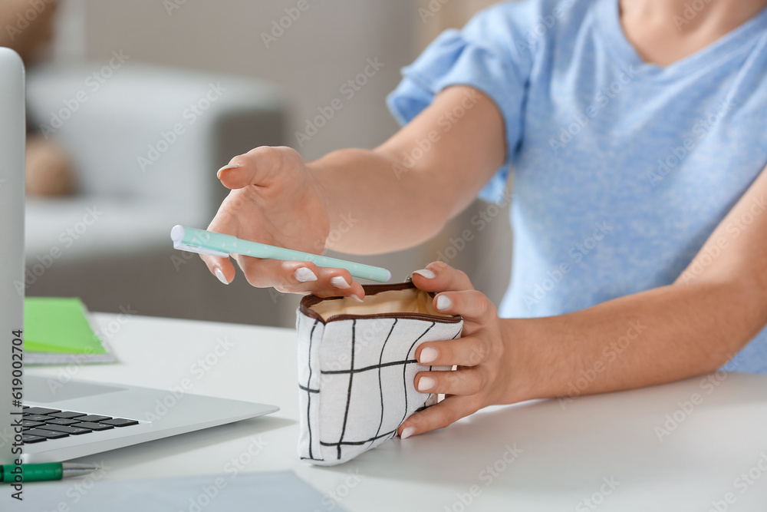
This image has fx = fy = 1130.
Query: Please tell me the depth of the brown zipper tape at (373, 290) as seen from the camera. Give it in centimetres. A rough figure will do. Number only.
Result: 77
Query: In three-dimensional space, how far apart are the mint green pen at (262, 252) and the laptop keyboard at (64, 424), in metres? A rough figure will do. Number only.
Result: 0.17
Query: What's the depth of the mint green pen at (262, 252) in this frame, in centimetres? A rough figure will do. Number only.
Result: 75
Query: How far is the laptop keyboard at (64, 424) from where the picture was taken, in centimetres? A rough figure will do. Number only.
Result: 75
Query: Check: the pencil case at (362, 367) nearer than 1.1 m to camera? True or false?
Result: true
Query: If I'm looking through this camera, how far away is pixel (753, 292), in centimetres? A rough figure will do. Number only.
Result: 103
